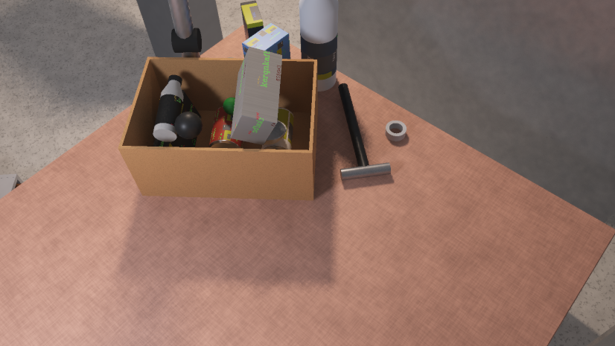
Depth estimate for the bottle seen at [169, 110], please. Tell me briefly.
Depth: 109.0 cm.

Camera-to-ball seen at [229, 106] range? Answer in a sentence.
Its depth is about 115.6 cm.

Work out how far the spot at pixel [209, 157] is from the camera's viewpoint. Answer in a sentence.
It's about 102.6 cm away.

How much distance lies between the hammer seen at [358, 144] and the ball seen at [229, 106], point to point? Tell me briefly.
Just about 30.3 cm.

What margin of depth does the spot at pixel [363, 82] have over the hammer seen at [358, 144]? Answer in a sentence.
Depth difference is 65.7 cm.

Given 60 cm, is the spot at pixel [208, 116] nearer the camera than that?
Nope.

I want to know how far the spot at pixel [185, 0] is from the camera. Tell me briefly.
Close to 109.2 cm.

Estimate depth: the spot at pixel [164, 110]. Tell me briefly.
108.8 cm, roughly.

